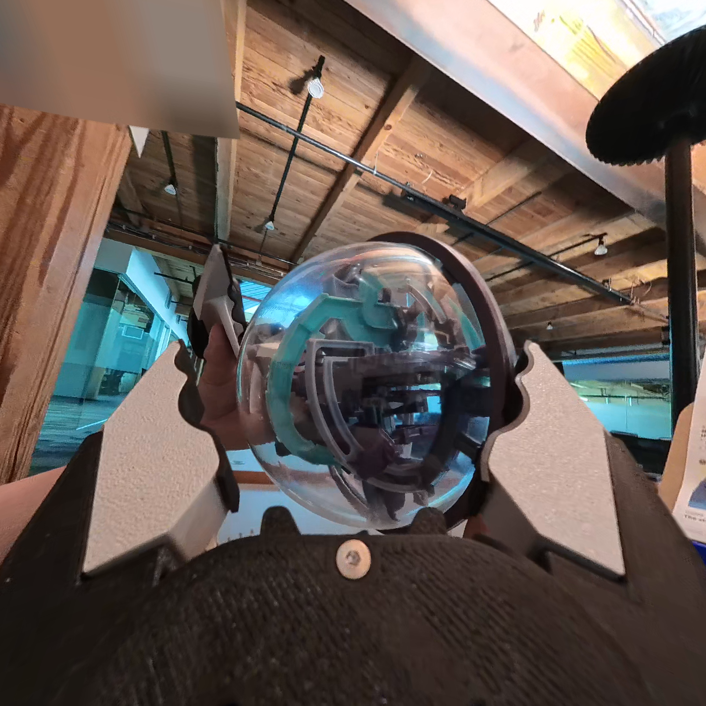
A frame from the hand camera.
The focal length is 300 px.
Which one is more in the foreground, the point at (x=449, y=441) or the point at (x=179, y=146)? point at (x=449, y=441)
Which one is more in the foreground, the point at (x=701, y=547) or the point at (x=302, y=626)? point at (x=302, y=626)
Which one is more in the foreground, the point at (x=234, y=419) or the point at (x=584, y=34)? point at (x=234, y=419)
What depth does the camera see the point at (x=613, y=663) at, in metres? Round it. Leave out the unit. 0.04
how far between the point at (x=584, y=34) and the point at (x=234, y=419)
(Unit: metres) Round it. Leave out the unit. 2.42
